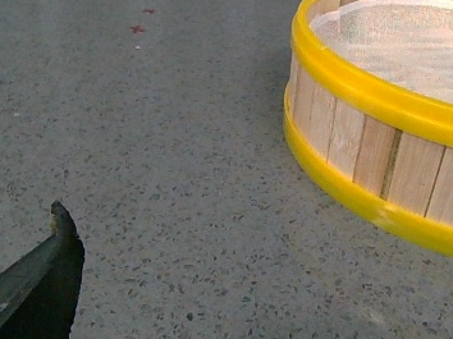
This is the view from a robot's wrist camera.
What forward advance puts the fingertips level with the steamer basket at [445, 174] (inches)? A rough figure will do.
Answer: Approximately 4 inches.
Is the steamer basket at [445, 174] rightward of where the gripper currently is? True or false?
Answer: True
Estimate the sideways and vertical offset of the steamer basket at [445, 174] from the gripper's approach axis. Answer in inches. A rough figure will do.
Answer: Right by 3 inches; down by 2 inches.
